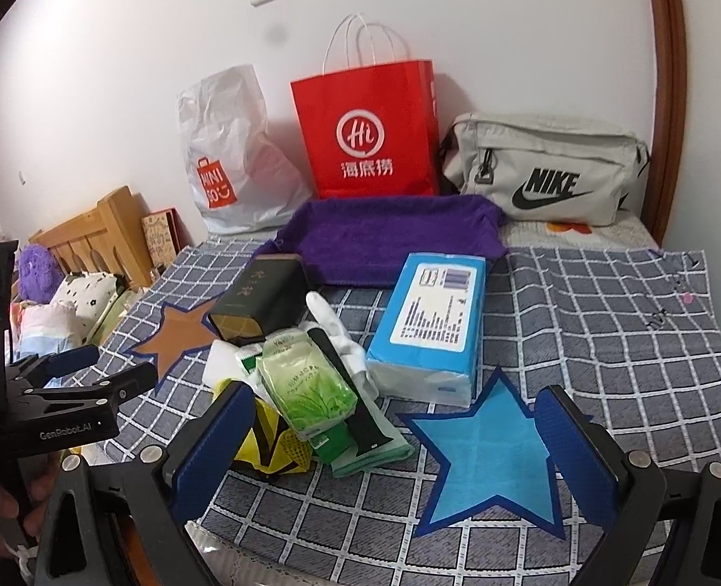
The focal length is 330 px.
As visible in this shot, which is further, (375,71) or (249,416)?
(375,71)

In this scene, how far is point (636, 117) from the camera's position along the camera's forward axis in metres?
0.42

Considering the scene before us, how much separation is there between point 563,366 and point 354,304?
0.25m

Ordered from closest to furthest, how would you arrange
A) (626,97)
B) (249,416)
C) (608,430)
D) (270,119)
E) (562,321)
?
1. (249,416)
2. (608,430)
3. (562,321)
4. (626,97)
5. (270,119)

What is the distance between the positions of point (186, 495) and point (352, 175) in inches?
22.67

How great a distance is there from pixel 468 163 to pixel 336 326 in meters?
0.38

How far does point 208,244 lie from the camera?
0.63 metres

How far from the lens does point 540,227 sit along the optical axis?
487 millimetres

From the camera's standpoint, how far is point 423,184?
54.6 centimetres

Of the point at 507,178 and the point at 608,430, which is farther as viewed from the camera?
the point at 507,178

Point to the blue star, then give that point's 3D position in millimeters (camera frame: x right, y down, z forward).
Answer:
(490, 457), at (101, 134, 229)

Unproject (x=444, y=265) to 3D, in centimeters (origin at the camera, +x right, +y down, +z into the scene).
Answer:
(8.9, -3.0, 34.3)

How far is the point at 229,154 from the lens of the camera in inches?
20.23

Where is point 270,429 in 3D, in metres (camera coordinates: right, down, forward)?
(-0.081, 0.119, 0.267)

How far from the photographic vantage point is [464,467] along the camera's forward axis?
0.750 ft

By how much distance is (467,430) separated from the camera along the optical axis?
0.835 ft

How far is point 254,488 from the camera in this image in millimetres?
245

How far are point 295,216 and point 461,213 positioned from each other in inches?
11.38
